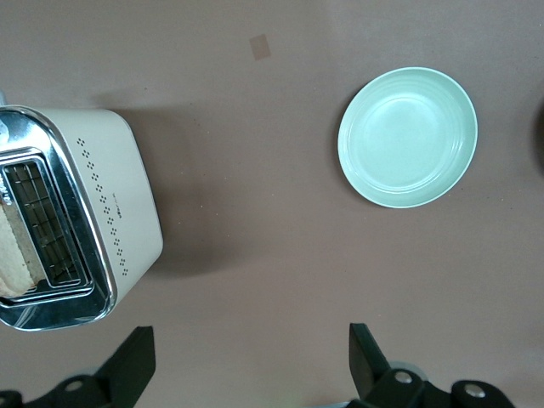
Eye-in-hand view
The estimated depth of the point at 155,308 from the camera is 22.8 inches.
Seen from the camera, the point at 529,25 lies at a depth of 17.7 inches.
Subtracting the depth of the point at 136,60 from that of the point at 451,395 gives -14.5 inches.
